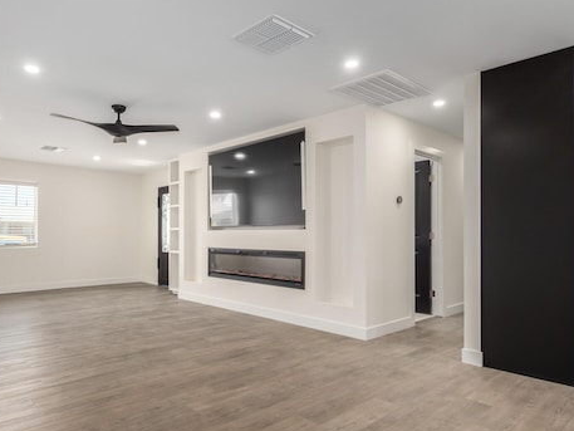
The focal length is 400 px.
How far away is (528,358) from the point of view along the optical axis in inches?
136

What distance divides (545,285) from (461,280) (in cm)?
297

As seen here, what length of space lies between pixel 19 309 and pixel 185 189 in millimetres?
3285

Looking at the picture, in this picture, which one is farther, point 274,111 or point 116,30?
point 274,111

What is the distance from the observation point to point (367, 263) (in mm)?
4605

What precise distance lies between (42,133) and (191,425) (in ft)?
16.3

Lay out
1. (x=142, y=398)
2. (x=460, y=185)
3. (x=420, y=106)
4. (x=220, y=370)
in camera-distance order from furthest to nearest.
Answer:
(x=460, y=185)
(x=420, y=106)
(x=220, y=370)
(x=142, y=398)

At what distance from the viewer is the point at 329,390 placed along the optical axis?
118 inches

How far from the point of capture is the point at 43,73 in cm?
345

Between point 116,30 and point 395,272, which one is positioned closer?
point 116,30

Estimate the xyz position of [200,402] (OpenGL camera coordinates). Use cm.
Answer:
(-60, -129, -267)

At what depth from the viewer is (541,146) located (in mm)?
3493

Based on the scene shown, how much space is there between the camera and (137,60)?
3.32 metres

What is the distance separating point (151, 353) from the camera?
12.3 feet

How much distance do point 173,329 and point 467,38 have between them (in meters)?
4.10

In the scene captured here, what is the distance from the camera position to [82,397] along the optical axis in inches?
105

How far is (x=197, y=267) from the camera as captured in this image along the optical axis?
696 centimetres

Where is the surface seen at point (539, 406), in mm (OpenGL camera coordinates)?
(1687, -1295, -2882)

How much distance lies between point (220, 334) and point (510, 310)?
2.85 m

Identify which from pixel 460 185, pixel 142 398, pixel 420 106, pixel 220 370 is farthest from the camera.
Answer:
pixel 460 185

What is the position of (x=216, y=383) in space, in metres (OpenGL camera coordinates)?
(-0.55, -1.30, -3.02)

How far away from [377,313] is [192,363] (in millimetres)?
2216

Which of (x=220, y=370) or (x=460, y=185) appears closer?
(x=220, y=370)
